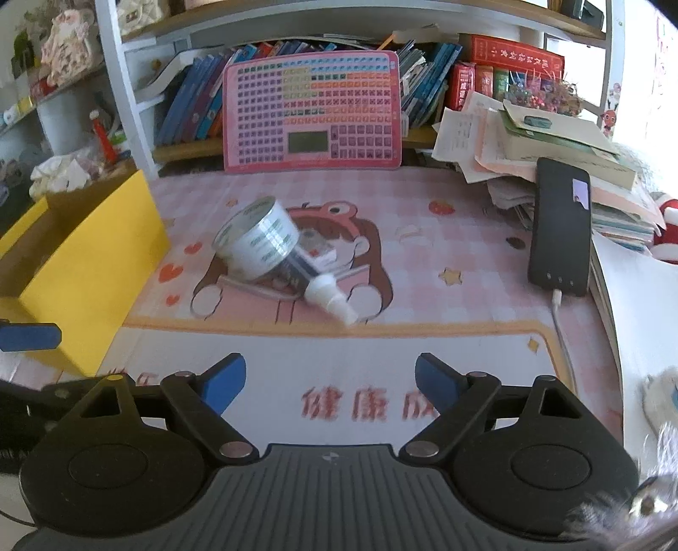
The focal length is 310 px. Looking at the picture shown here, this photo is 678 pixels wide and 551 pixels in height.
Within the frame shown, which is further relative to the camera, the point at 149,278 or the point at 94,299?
the point at 149,278

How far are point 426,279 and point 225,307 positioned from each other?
20.5cm

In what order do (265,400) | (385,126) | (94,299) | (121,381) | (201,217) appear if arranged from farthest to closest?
(385,126) → (201,217) → (94,299) → (265,400) → (121,381)

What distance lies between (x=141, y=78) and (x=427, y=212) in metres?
0.671

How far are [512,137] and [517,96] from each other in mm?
233

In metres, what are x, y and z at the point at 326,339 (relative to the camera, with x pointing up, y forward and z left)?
(-0.049, 0.271, 0.001)

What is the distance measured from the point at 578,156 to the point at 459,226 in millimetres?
199

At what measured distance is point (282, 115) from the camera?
1.617 ft

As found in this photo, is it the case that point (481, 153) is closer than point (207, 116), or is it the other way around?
point (481, 153)

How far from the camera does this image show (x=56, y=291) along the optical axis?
203mm

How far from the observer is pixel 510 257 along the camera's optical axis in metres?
0.328

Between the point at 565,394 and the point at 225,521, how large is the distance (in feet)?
0.290

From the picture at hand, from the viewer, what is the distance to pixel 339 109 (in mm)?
479

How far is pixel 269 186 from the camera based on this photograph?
49.0 cm

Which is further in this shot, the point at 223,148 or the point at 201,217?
the point at 223,148

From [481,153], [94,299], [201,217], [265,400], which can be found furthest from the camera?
[201,217]

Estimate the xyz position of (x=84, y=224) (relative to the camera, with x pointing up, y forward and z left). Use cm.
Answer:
(5.6, 23.5, 23.2)

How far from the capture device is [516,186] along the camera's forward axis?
336 mm

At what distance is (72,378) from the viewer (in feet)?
0.801

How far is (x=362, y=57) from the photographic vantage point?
439mm

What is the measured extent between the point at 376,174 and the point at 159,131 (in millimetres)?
509

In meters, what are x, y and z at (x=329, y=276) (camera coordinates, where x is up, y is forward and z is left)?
(0.006, 0.285, -0.002)

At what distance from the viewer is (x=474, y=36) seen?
41.8 cm
